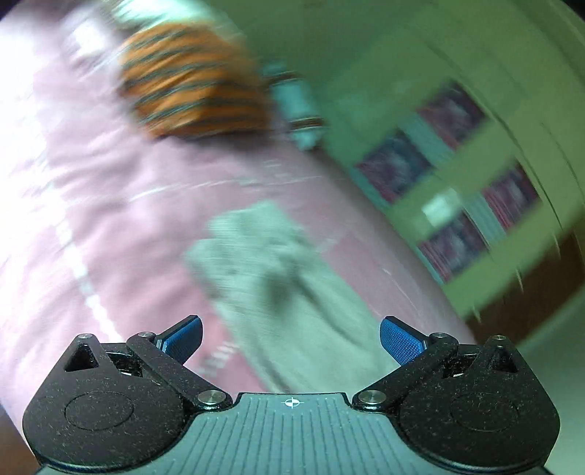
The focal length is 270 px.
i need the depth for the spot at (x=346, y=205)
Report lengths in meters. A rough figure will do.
0.7
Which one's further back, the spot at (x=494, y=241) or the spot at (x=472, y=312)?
spot at (x=472, y=312)
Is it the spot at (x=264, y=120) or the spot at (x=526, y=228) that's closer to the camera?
spot at (x=264, y=120)
